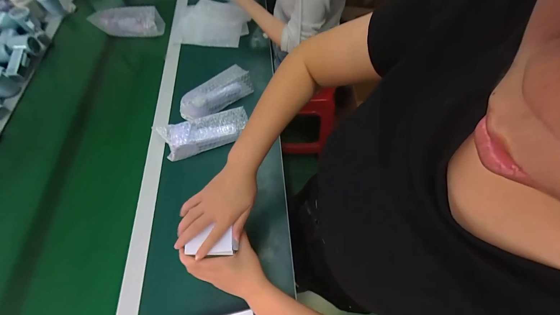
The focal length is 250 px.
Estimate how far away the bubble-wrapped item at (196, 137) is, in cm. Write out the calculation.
Edges: (163, 138), (247, 117)
True span ≈ 21.0 cm
Span in the image = sqrt((247 - 163)^2 + (138 - 117)^2) = 87 px
Depth = focal length * true span / span in the image = 250 * 21.0 / 87 = 60.3 cm
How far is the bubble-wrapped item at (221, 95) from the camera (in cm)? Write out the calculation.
Edges: (180, 114), (249, 74)
True span ≈ 21.3 cm
Span in the image = sqrt((249 - 180)^2 + (114 - 74)^2) = 80 px
Depth = focal length * true span / span in the image = 250 * 21.3 / 80 = 66.6 cm
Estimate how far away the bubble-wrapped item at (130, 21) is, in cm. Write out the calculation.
Edges: (87, 20), (163, 20)
True span ≈ 25.3 cm
Span in the image = 163 - 87 = 76 px
Depth = focal length * true span / span in the image = 250 * 25.3 / 76 = 83.2 cm
